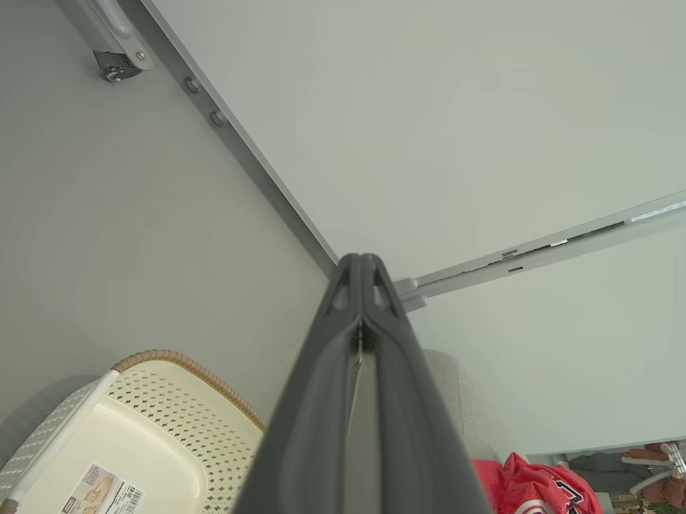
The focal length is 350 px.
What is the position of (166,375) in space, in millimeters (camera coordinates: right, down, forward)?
(-226, 153, 441)

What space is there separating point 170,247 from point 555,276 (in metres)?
0.91

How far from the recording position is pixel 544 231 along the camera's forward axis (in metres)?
0.83

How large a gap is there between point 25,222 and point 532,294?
106.6 cm

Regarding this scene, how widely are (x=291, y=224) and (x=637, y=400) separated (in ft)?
4.17

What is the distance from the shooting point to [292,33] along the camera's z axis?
2.257 ft

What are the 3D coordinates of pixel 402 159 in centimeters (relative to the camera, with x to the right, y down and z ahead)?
(13.5, -22.0, 79.2)

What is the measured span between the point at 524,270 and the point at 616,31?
52.7 centimetres

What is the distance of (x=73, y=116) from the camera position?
570mm

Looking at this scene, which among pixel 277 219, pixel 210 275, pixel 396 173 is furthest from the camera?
pixel 277 219

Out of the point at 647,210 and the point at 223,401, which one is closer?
the point at 223,401

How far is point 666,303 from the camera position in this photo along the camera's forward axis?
863 mm

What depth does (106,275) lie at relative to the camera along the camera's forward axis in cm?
52.7

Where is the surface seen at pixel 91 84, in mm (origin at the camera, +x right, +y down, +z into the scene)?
(-445, -306, 618)

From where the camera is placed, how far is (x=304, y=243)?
3.370 feet

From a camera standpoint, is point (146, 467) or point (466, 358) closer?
point (146, 467)

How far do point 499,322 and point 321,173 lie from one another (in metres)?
0.67

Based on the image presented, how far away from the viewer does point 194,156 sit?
2.547 feet

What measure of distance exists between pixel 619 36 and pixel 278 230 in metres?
0.81

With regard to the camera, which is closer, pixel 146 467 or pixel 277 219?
pixel 146 467

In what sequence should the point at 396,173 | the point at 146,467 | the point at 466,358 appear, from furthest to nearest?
1. the point at 466,358
2. the point at 396,173
3. the point at 146,467

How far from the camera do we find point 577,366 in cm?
105.3

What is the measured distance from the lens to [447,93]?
698 millimetres
